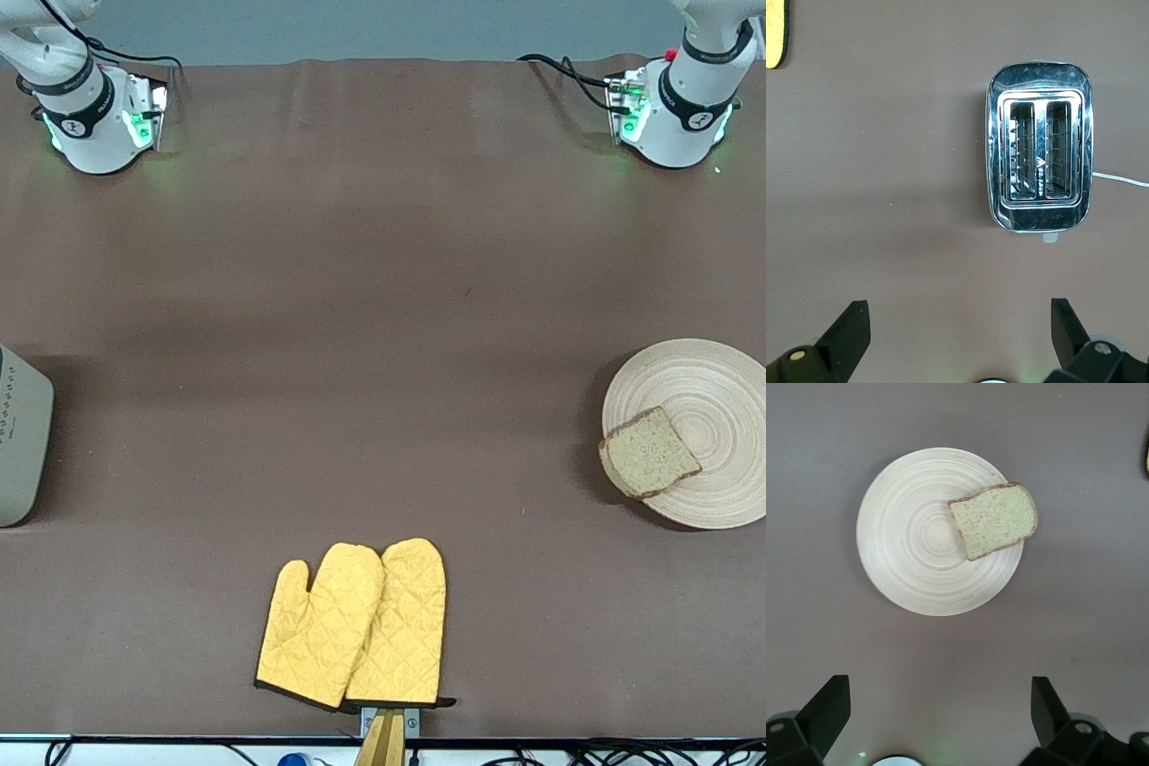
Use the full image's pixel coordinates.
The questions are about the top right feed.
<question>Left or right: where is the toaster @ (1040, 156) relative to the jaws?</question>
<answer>Right</answer>
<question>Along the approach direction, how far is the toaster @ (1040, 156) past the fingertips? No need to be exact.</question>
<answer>30 cm</answer>
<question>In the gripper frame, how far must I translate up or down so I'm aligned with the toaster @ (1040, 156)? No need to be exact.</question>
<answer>8 cm up</answer>
